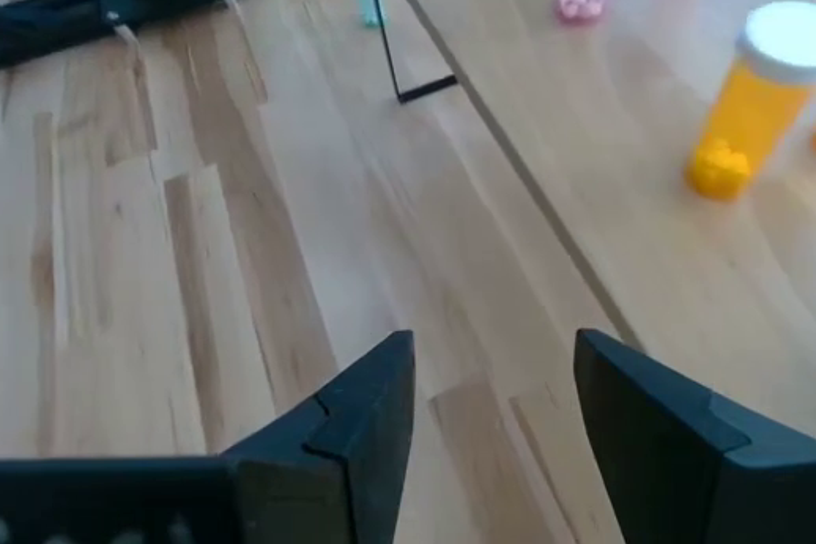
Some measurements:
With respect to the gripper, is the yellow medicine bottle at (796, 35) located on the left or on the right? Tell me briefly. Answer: Looks like right.
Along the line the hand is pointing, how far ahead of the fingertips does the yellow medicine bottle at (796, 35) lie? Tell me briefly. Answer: The yellow medicine bottle at (796, 35) is 0.053 m ahead.
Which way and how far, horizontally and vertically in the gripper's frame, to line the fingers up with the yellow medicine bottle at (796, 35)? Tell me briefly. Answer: Go 0.081 m to the right and 0.065 m up.
